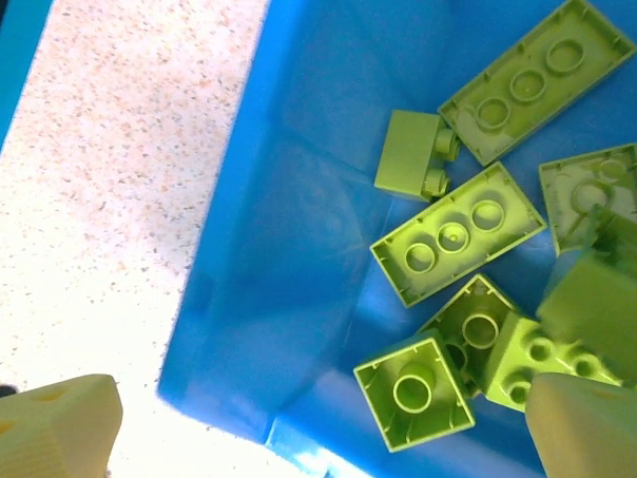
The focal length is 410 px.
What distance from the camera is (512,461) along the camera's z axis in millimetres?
162

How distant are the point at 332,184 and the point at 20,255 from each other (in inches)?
11.75

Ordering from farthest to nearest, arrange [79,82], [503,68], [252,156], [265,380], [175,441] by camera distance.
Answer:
[79,82] → [175,441] → [503,68] → [265,380] → [252,156]

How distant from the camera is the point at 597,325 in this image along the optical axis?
0.389ft

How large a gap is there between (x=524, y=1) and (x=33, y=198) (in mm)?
344

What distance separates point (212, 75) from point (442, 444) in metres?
0.227

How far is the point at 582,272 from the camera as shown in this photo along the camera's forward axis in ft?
0.385

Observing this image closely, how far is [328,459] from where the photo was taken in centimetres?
14.9

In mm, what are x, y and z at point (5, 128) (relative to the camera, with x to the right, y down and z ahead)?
(-255, -90, 332)

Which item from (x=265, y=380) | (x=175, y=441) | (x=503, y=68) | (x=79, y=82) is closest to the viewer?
(x=265, y=380)

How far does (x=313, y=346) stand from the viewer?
0.562 feet

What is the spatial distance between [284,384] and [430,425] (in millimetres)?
56

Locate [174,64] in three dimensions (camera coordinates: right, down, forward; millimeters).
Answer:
(-91, -110, 258)

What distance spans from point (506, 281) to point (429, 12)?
0.369 feet

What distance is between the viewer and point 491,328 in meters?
0.159

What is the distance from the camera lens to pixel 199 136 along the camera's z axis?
24.8cm

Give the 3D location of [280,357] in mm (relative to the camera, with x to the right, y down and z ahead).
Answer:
(-14, 43, 149)

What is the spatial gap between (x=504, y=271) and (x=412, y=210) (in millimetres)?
47

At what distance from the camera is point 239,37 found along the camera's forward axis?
23.8 centimetres

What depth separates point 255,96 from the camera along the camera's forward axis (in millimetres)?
102

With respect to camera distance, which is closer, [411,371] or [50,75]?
[411,371]

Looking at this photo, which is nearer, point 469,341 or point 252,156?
point 252,156

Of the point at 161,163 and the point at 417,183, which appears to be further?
the point at 161,163
